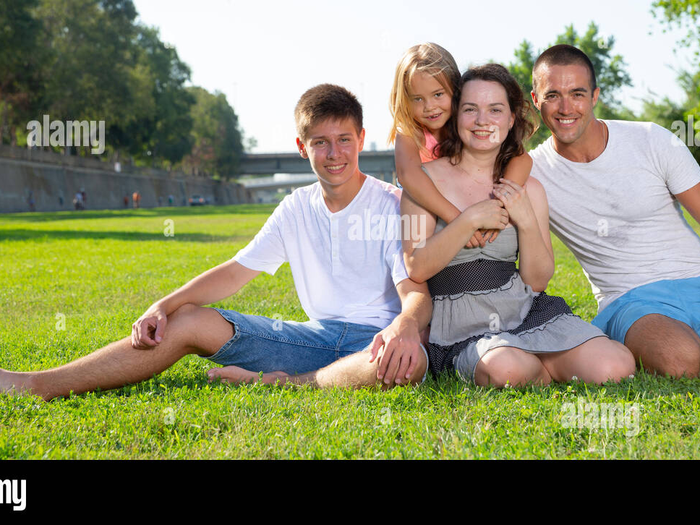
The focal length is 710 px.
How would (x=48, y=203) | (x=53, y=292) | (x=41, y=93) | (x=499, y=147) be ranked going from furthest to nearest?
1. (x=48, y=203)
2. (x=41, y=93)
3. (x=53, y=292)
4. (x=499, y=147)

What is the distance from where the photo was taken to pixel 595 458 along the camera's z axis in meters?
2.92

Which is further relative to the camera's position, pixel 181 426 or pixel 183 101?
pixel 183 101

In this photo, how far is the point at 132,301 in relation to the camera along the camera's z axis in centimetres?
877

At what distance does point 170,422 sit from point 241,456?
0.65 m

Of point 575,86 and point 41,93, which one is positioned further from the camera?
point 41,93

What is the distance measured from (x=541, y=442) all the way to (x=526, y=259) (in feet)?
4.61

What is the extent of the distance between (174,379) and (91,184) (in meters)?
64.5

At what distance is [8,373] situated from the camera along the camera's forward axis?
423 centimetres

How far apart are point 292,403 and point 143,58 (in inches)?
2508

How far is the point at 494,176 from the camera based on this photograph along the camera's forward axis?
178 inches

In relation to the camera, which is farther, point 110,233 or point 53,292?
point 110,233

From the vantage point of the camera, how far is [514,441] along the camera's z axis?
317 cm

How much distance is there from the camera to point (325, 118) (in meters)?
4.50

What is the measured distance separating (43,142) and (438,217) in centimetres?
6242

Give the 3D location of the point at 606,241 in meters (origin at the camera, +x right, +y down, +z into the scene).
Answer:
(1.80, -0.14, 4.91)

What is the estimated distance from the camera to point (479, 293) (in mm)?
4312

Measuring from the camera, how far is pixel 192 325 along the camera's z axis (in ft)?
14.0

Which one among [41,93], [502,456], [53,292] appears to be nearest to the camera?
[502,456]

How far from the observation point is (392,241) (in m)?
4.51

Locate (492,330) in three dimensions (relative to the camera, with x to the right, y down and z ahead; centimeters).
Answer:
(87, 42, 432)

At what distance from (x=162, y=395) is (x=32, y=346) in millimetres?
2399

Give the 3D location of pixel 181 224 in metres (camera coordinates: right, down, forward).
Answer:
(-7.12, -1.61, 30.62)
